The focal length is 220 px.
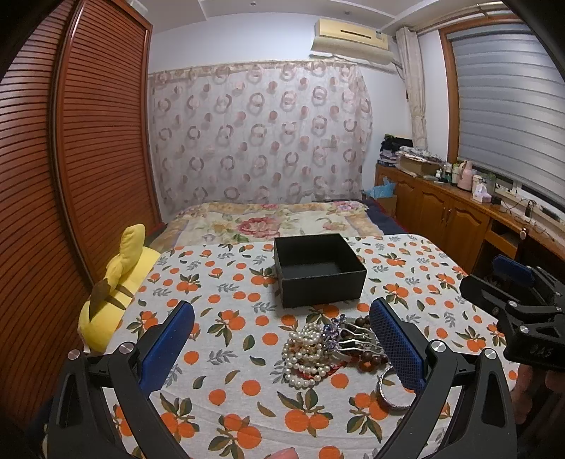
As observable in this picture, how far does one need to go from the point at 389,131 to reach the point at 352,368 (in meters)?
2.559

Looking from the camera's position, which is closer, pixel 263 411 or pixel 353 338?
pixel 263 411

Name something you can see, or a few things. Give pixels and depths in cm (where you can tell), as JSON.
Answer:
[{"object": "yellow plush toy", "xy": [115, 297], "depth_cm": 43.0}, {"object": "silver bangle", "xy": [390, 392]}, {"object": "empty black box", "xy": [318, 274]}, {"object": "brown wooden bead bracelet", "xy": [371, 357]}]

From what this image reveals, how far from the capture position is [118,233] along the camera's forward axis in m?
0.800

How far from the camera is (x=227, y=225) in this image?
4.223ft

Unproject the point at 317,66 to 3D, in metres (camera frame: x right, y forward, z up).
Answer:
(0.358, 1.672, 1.769)

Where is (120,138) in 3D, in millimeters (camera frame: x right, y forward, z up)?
(-797, 762, 501)

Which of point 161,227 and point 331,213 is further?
point 331,213

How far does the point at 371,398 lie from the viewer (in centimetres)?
17.8

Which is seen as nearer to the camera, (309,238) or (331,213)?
(309,238)

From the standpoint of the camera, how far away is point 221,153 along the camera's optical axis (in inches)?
78.31

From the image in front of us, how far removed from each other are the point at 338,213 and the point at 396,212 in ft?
2.982

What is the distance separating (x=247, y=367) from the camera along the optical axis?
226mm

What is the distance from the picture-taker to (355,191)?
2.291 metres

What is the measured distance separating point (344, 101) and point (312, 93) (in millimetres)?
347

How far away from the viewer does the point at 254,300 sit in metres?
0.334

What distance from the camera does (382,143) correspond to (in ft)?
6.892

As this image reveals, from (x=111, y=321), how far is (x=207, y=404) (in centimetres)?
37.6
